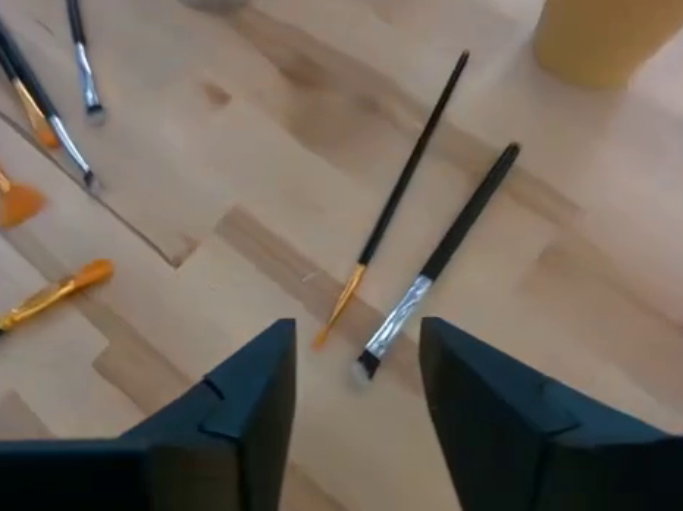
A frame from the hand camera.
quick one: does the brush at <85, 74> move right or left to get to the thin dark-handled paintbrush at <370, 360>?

Right

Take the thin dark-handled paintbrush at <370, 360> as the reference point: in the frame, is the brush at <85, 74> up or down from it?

Up

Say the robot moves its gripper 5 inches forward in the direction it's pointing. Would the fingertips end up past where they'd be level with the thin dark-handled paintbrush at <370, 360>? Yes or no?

Yes

